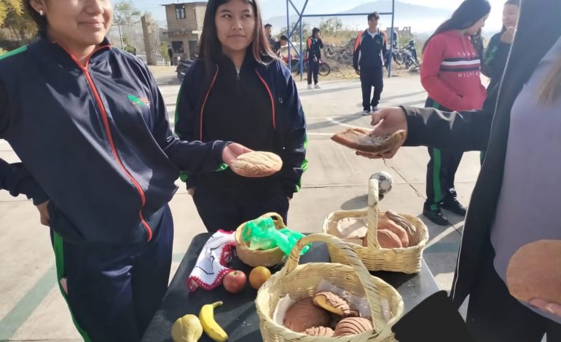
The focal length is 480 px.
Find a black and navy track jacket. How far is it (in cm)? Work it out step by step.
Position in the image: (280, 112)
Edge pixels: (182, 86), (306, 140)
Size in pixels = √((306 - 182)² + (140 - 86)²) = 135 px
Actual size ≈ 49.7 cm
Distance = focal length × actual size / size in pixels = 480 × 49.7 / 135 = 176.7 cm
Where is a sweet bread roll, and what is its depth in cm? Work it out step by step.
Position in the image: (369, 140)
Edge pixels: (331, 138), (403, 141)
Size in pixels = √((403 - 331)² + (141 - 138)²) = 72 px
Actual size ≈ 19.9 cm
Distance = focal length × actual size / size in pixels = 480 × 19.9 / 72 = 132.7 cm
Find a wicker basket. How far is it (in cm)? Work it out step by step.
Position in the image: (373, 247)
Edge pixels: (331, 213), (420, 260)
Size in pixels = √((420 - 331)² + (260 - 213)²) = 101 px
Actual size ≈ 26.6 cm
Distance = focal length × actual size / size in pixels = 480 × 26.6 / 101 = 126.4 cm
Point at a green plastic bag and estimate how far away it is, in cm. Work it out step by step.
Position in the image: (271, 236)
Edge pixels: (243, 229), (310, 246)
Size in pixels = √((310 - 243)² + (246 - 229)²) = 69 px
Actual size ≈ 19.5 cm
Distance = focal length × actual size / size in pixels = 480 × 19.5 / 69 = 135.7 cm
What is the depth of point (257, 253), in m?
1.31
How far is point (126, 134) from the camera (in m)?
1.28
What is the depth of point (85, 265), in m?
1.25
